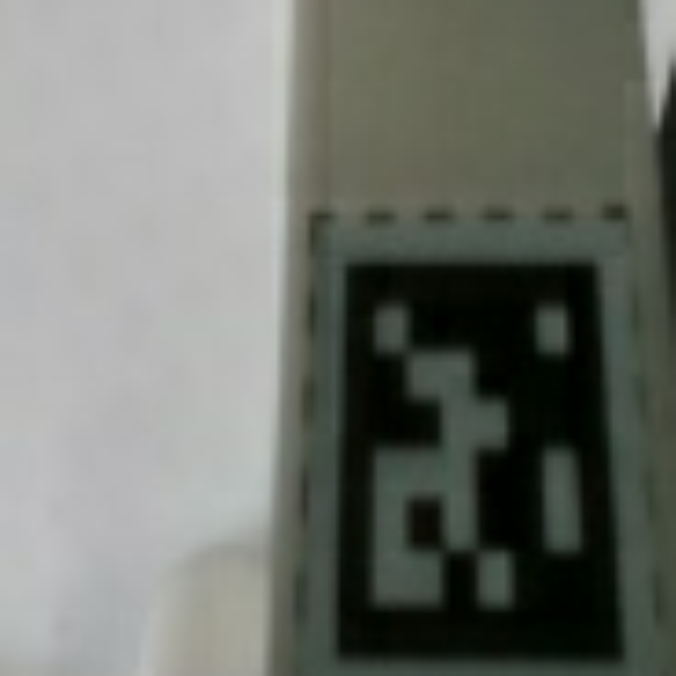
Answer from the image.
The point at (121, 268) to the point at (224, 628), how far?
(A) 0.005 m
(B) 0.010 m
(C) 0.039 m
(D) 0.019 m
C
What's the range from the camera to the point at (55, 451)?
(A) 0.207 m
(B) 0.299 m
A
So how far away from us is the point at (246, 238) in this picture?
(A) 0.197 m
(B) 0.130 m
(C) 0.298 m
A
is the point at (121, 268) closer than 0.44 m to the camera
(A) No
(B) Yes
B
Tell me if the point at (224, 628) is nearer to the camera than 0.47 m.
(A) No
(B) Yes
B
